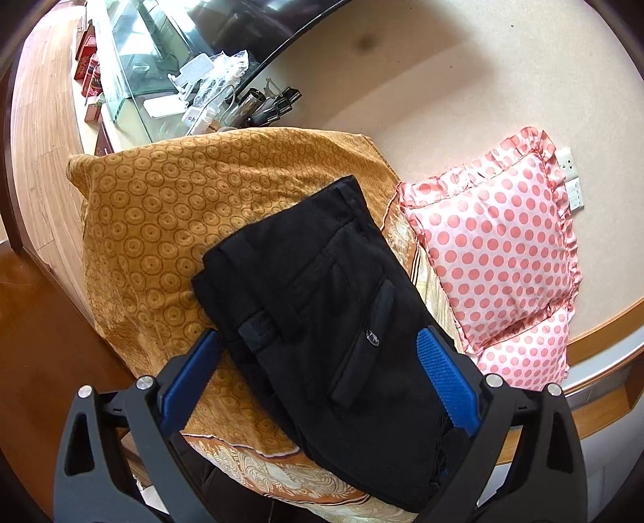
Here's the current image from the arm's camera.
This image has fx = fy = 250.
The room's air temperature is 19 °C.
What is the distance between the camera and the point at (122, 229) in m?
About 0.092 metres.
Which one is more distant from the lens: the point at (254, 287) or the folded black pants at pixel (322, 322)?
The folded black pants at pixel (322, 322).
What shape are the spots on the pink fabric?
The spots are round.
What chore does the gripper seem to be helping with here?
Folding laundry
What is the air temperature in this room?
The air temperature is 19 °C.
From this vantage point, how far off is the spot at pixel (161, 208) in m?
About 0.110 metres.
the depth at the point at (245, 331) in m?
About 0.103 metres.
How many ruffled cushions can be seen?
There are two ruffled cushions.
